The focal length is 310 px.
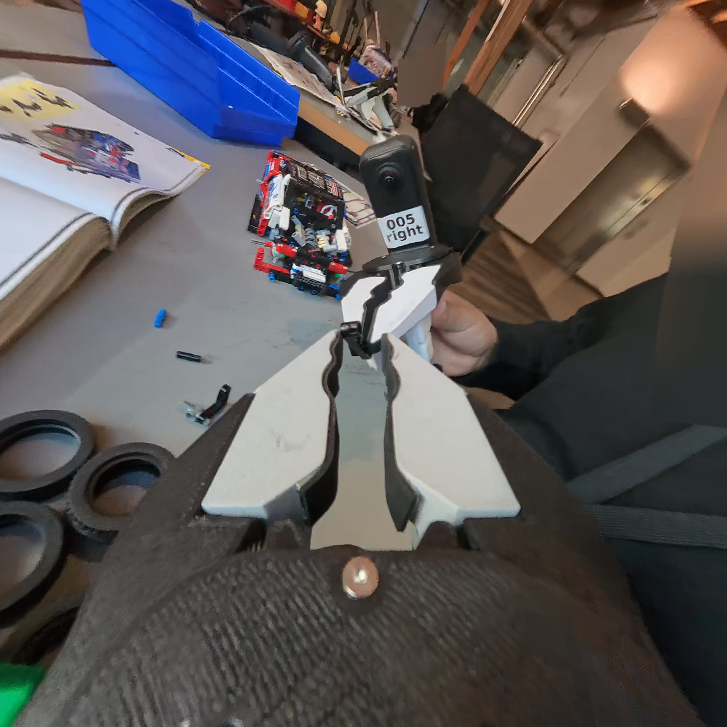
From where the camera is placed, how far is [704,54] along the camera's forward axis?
11.582 feet

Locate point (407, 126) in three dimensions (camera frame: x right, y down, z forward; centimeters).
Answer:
(19.9, -108.2, 139.1)

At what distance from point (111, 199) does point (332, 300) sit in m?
0.215

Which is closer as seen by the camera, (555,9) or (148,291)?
(148,291)

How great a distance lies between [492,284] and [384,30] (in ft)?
15.387

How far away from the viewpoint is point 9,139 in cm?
23.3

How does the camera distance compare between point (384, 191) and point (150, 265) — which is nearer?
point (384, 191)

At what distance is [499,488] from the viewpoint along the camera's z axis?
0.068 m

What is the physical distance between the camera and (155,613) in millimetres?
46

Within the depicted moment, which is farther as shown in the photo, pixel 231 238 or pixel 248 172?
pixel 248 172

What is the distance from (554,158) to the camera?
4.462m

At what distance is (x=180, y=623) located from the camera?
45 mm

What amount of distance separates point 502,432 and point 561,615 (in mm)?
42

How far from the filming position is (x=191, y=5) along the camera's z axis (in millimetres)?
708

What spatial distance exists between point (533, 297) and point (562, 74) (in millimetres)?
3923

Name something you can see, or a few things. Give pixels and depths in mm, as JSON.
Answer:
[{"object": "table", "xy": [236, 314], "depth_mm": 278}]

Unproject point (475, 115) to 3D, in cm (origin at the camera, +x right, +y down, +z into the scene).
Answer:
(48.6, -107.4, 132.0)

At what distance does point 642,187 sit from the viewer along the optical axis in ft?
14.333
